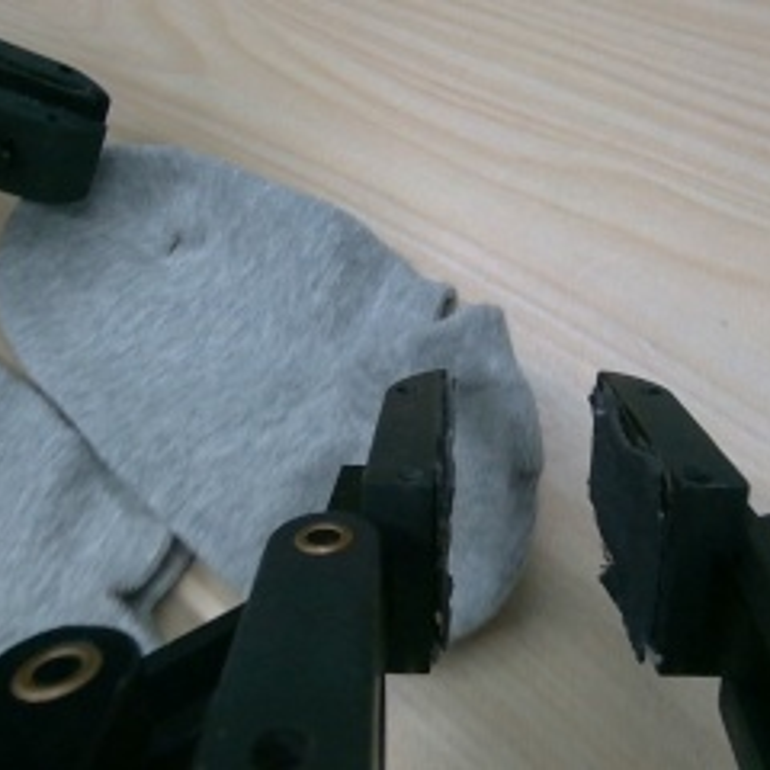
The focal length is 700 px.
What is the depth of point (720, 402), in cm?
14.7
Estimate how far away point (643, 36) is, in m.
0.204
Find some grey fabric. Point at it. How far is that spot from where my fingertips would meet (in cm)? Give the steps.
Where the fingertips would meet: at (515, 438), depth ≈ 11.2 cm
Grey fabric: at (219, 319), depth ≈ 17.1 cm
Ahead = object depth − fingertip depth = 17.1 − 11.2 = 5.9 cm
Right of the fingertips ≈ -6.8 cm
Down from the fingertips ≈ -2.5 cm
Total distance = √(ahead² + right² + down²) = √(5.9² + (-6.8)² + (-2.5)²) = 9.3 cm
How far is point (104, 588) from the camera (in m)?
0.132
